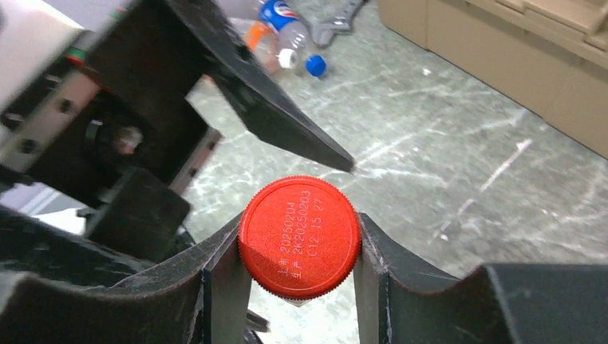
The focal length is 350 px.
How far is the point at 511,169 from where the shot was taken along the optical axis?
43.0cm

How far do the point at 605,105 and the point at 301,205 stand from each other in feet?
1.31

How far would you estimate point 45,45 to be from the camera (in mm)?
139

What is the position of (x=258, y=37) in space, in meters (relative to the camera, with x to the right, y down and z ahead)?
(-0.072, -0.214, 0.558)

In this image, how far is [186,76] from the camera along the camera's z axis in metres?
0.18

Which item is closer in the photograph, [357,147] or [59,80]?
[59,80]

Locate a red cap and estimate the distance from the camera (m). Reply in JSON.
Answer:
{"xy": [300, 235], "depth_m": 0.109}

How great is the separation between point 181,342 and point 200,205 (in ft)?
1.62

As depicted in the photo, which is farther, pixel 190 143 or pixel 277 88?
pixel 190 143

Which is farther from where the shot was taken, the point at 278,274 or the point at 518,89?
the point at 518,89

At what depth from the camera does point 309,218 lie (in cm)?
11.0

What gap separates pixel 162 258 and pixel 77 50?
111 millimetres

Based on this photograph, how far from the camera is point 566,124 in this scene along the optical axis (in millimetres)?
410

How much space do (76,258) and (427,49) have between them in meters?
0.55

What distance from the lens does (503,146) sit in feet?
1.46

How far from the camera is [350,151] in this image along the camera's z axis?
50.7 cm

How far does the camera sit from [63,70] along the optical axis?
0.14 metres

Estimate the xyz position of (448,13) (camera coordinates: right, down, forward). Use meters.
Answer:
(0.185, -0.204, 0.435)
